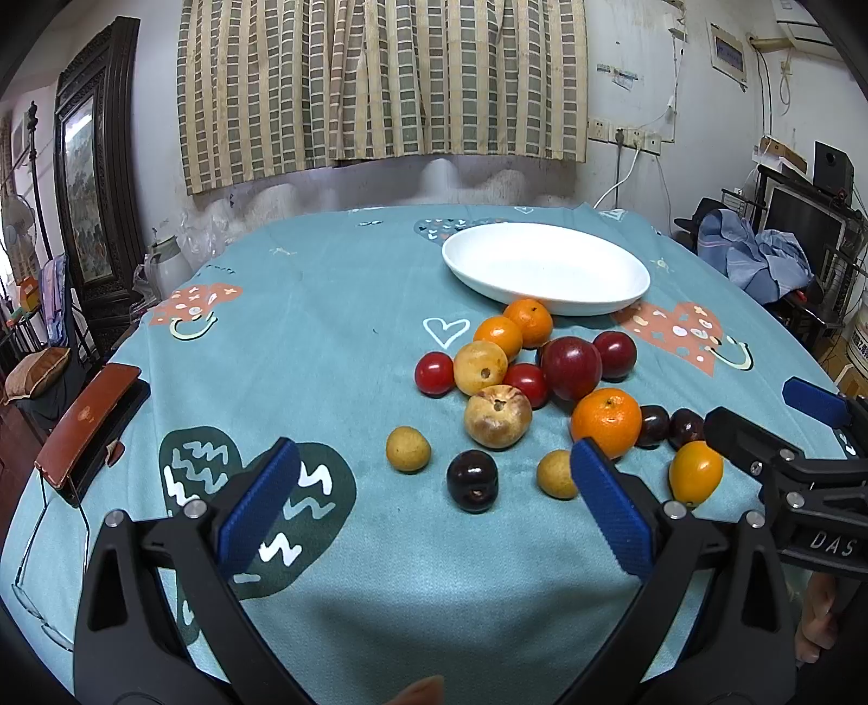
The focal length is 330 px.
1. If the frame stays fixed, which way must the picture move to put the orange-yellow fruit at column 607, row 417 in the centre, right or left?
Left.
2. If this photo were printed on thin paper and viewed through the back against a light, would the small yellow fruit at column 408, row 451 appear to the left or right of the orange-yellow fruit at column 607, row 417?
Right.
